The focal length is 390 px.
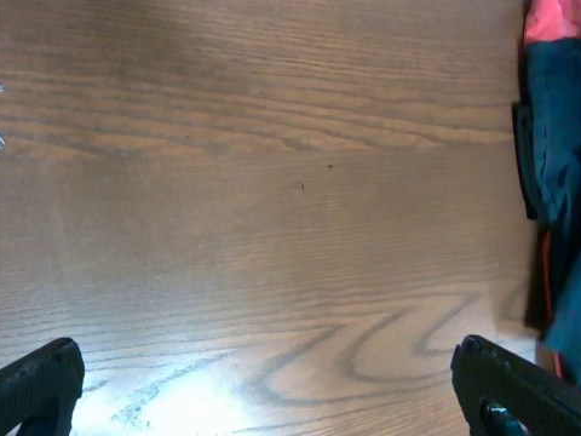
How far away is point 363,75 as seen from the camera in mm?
429

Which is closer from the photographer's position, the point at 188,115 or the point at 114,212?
the point at 114,212

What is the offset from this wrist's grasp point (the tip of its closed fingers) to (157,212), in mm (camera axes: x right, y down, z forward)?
(-108, -39, 237)

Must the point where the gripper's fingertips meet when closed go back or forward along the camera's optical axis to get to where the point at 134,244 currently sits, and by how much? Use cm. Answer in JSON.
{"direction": "forward", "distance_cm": 22.8}

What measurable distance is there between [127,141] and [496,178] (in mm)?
439

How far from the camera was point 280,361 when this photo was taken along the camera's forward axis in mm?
375

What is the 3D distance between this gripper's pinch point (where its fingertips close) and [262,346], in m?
0.287

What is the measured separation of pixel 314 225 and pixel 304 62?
0.165 meters

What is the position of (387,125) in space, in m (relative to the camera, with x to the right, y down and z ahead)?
(0.106, -0.102, 0.440)

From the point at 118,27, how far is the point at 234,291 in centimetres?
25.0

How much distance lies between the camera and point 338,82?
41.5 centimetres

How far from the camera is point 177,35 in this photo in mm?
345

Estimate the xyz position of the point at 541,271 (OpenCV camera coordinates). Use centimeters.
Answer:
(33.4, 7.2, 54.0)

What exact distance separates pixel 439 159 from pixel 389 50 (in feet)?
0.452

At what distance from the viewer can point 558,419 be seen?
0.066 m

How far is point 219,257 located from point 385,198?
194 millimetres

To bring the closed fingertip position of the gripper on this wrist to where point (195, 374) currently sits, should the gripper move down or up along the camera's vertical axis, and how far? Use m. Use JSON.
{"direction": "down", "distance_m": 0.104}

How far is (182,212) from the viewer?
34.1cm

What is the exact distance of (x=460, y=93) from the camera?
48.9 centimetres

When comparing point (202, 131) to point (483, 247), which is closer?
point (202, 131)

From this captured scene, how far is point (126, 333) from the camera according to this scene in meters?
0.317

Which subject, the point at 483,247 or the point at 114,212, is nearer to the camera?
the point at 114,212

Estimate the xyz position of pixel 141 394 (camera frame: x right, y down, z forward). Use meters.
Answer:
(-0.125, 0.147, 0.320)

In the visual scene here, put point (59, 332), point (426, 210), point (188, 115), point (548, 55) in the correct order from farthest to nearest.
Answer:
point (548, 55) → point (426, 210) → point (188, 115) → point (59, 332)

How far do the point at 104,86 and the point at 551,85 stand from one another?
1.724ft

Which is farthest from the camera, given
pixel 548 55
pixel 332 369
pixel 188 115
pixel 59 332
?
pixel 548 55

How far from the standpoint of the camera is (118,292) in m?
0.316
